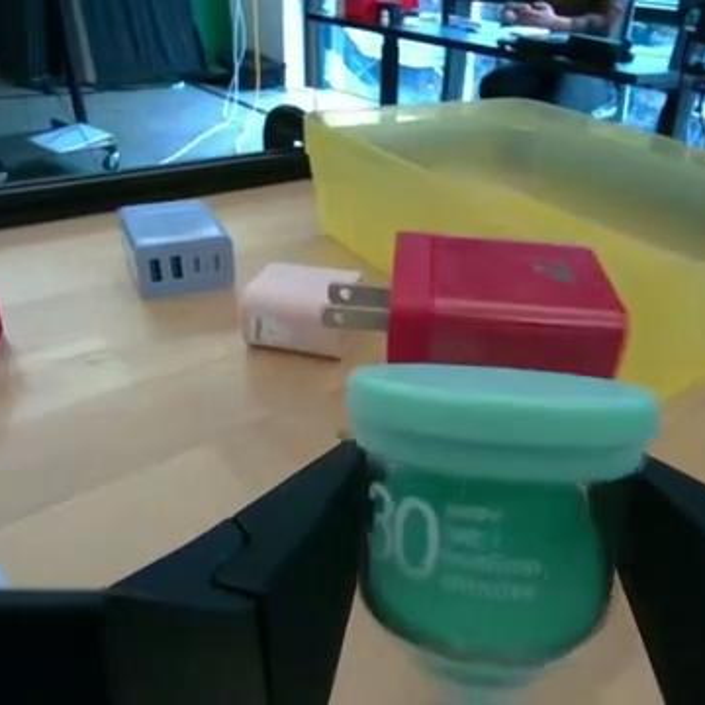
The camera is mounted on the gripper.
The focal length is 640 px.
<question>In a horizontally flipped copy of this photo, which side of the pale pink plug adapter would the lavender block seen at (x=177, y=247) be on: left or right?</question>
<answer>Right</answer>
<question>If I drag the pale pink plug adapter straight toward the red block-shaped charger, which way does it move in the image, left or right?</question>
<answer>Right</answer>
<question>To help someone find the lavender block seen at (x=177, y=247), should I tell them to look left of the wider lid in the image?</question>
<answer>Yes</answer>
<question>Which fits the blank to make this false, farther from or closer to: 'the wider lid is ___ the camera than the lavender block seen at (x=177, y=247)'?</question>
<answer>Farther from</answer>
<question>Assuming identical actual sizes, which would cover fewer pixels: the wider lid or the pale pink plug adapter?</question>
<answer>The pale pink plug adapter</answer>
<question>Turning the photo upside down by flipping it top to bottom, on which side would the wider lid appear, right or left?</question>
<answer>Right</answer>
